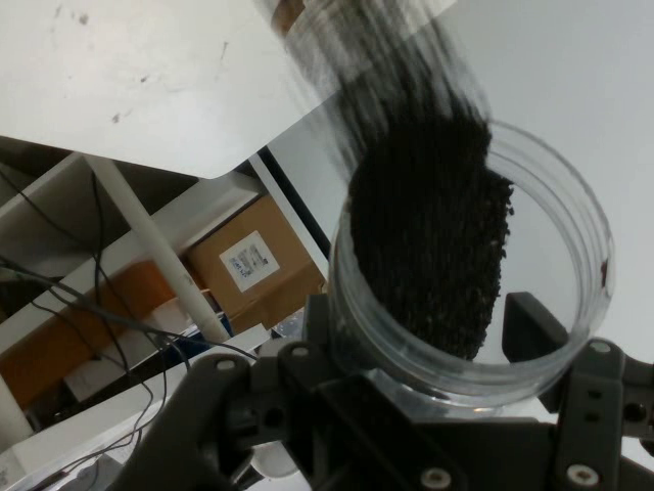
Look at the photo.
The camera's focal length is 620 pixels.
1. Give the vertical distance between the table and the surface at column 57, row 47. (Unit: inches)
~0.0 inches
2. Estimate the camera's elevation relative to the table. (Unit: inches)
~9.6 inches
